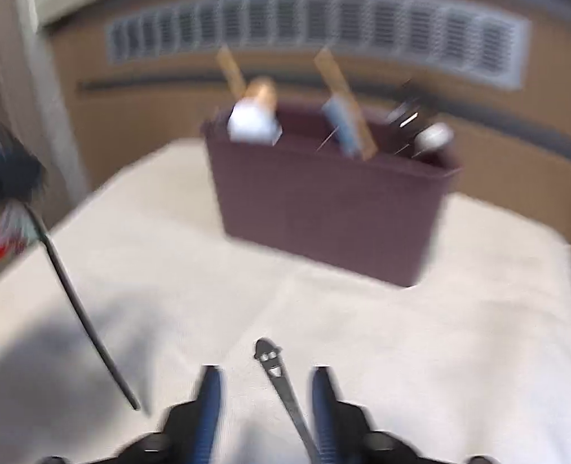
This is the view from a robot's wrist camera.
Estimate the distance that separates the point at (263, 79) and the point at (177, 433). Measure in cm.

41.5cm.

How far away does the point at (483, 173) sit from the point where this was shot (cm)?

33.8cm.

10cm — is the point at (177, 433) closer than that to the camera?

Yes.

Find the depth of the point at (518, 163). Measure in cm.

30.9cm.

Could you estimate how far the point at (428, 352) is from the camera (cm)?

21.4cm.

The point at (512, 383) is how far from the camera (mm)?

181mm.

